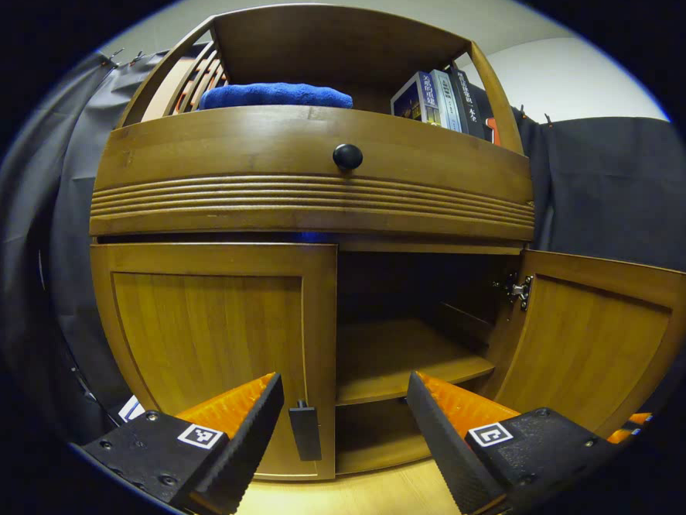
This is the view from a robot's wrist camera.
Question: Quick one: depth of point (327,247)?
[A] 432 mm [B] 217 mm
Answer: [B] 217 mm

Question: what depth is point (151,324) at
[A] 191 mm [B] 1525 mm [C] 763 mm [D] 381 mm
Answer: [A] 191 mm

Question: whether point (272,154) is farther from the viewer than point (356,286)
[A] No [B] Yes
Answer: [A] No

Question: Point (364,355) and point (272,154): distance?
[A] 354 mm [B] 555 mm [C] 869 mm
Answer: [A] 354 mm

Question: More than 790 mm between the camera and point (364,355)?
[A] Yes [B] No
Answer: [B] No

